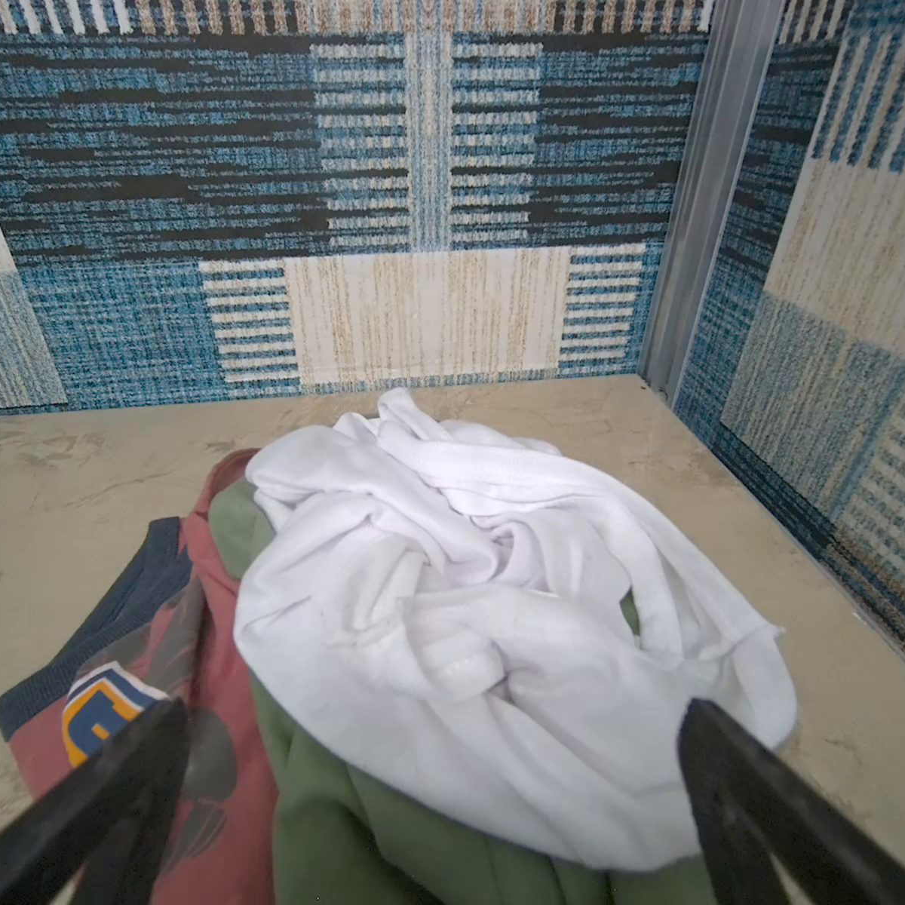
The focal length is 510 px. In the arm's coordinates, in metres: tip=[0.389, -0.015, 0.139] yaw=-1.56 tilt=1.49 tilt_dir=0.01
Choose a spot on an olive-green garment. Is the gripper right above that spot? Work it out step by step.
Olive-green garment: at (363, 843)
Going straight down, the gripper lands at: (432, 881)
Gap right in the image ≈ -0.018 m
Gap up in the image ≈ 0.007 m
Image right, in the arm's axes = (cos(yaw), sin(yaw)) = (cos(-1.56), sin(-1.56)) = (0.011, -1.000)
Image up, in the arm's axes = (-sin(yaw), cos(yaw)) = (1.000, 0.011)
Move = gap right × image right + gap up × image up = -0.018 × (0.011, -1.000) + 0.007 × (1.000, 0.011) = (0.007, 0.018) m
New position = tip + move = (0.389, -0.015) + (0.007, 0.018) = (0.396, 0.003) m
Length of the move = √(0.007² + 0.018²) = 0.019 m
Lined up (within 0.02 m)? 0.019 < 0.02, so yes
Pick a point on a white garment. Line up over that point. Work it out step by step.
White garment: at (434, 633)
Going straight down, the gripper lands at: (432, 881)
Gap right in the image ≈ 0.002 m
Gap up in the image ≈ 0.048 m
Image right, in the arm's axes = (cos(yaw), sin(yaw)) = (cos(-1.56), sin(-1.56)) = (0.011, -1.000)
Image up, in the arm's axes = (-sin(yaw), cos(yaw)) = (1.000, 0.011)
Move = gap right × image right + gap up × image up = 0.002 × (0.011, -1.000) + 0.048 × (1.000, 0.011) = (0.048, -0.001) m
New position = tip + move = (0.389, -0.015) + (0.048, -0.001) = (0.437, -0.016) m
Length of the move = √(0.048² + (-0.001)²) = 0.048 m
Lined up before moving (within 0.02 m)? 0.048 ≥ 0.02, so no
